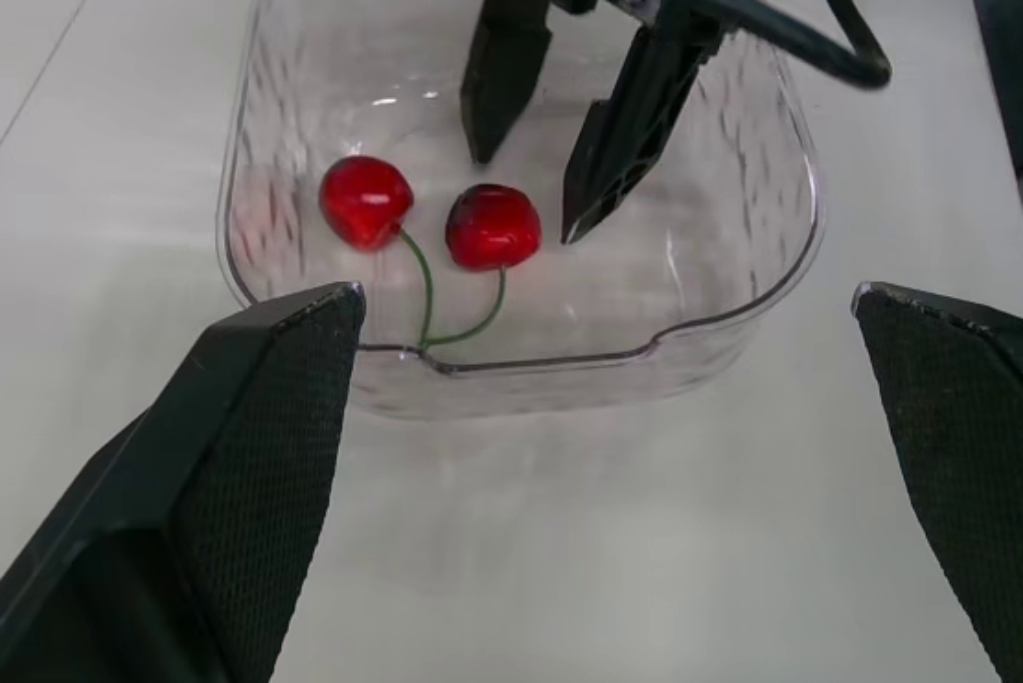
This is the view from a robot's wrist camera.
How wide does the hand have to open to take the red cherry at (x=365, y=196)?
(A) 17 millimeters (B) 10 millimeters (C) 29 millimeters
(C)
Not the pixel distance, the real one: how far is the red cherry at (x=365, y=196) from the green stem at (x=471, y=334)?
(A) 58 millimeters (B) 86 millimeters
(A)
